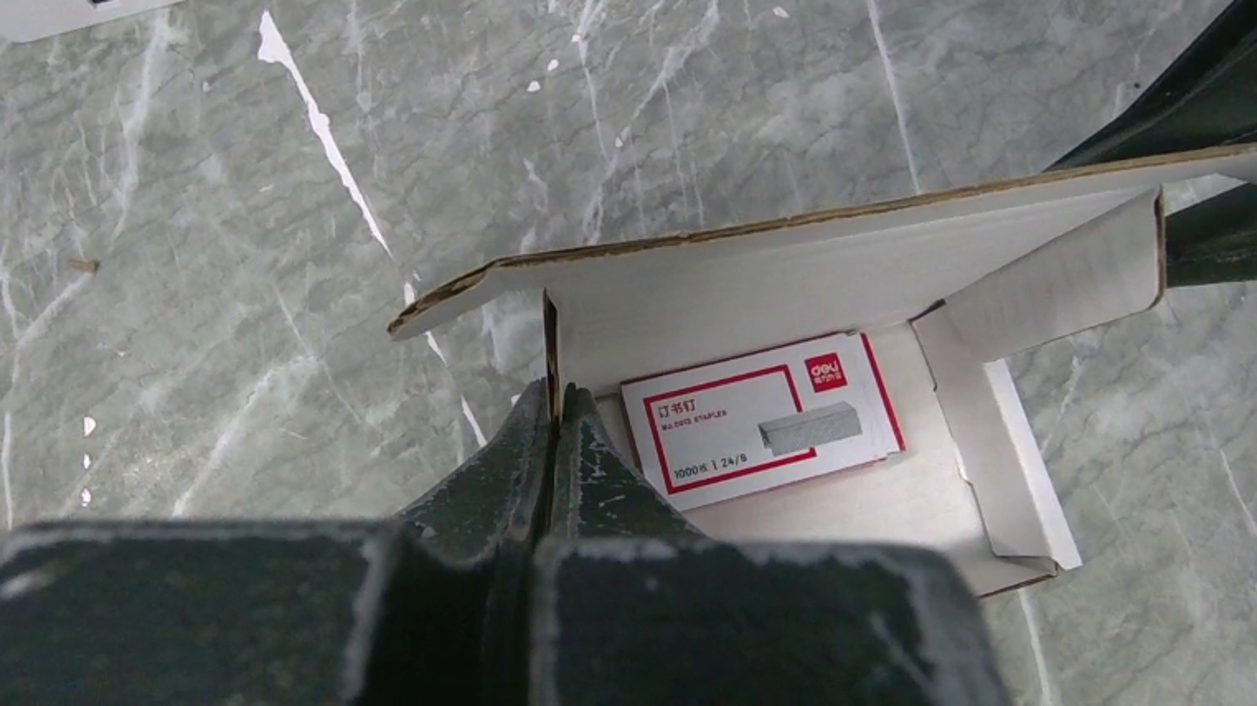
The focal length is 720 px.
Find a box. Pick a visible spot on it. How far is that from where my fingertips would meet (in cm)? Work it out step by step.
Where the fingertips would meet: pixel (566, 398), depth: about 14.9 cm
Box: pixel (769, 418), depth: about 20.0 cm
Ahead = object depth - fingertip depth = 20.0 - 14.9 = 5.1 cm
Right of the fingertips: about 5.5 cm
Down from the fingertips: about 1.2 cm
Distance = sqrt(ahead^2 + right^2 + down^2) = sqrt(5.1^2 + 5.5^2 + 1.2^2) = 7.6 cm
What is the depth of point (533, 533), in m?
0.076
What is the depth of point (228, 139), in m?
0.235
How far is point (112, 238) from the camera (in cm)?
22.5
